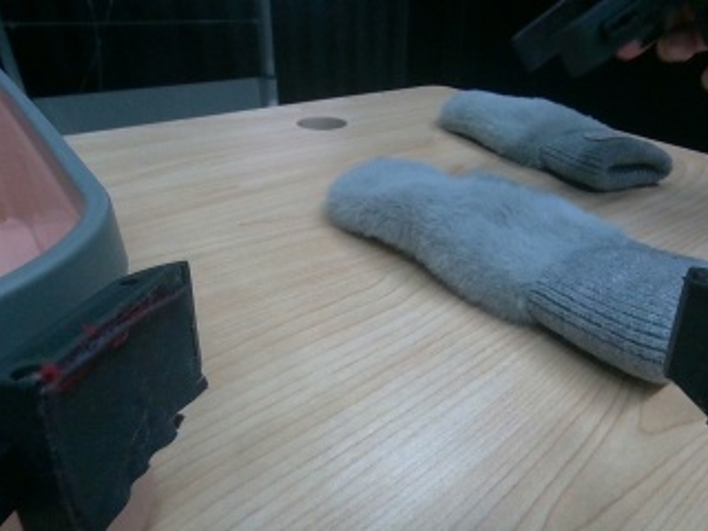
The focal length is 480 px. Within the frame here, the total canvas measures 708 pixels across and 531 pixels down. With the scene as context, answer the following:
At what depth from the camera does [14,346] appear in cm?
8.0

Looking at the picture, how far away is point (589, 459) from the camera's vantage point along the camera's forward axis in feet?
0.490

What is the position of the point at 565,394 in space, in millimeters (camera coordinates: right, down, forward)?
(79, 48, 173)

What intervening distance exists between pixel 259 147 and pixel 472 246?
10.26 inches

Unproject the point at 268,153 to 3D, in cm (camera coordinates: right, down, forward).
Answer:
(-7.0, -9.3, 40.5)

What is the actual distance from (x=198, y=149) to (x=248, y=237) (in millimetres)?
174

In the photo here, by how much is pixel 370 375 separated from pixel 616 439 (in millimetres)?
88

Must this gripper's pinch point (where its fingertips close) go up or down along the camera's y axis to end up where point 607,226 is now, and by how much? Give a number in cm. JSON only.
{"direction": "up", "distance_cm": 2.6}

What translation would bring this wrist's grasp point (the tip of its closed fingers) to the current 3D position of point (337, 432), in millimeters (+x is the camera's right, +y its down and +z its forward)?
(-23, 49, 48)

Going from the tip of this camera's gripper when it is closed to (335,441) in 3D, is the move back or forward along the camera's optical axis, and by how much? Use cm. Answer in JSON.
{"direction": "forward", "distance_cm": 4.5}

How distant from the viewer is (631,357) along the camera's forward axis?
16.5 centimetres

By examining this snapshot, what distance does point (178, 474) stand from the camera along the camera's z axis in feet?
0.481

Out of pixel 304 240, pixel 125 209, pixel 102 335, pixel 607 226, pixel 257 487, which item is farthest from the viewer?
pixel 125 209

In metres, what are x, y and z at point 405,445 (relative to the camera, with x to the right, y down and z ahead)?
(0.017, 0.059, 0.155)

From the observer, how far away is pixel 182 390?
7.8 centimetres

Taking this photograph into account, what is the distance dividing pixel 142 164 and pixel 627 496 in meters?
0.373

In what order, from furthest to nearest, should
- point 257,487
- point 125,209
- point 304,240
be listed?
point 125,209 → point 304,240 → point 257,487

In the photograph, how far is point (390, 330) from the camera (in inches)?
8.10

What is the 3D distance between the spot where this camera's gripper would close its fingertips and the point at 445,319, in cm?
10.6

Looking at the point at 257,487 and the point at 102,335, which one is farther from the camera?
the point at 257,487

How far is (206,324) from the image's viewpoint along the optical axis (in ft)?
0.687

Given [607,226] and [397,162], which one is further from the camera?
[397,162]

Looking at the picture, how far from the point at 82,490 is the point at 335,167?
1.113 feet

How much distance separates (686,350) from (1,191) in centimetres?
32.5

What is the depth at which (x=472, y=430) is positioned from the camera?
160 millimetres

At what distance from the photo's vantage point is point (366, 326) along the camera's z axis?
209 mm

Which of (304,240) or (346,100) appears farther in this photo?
(346,100)
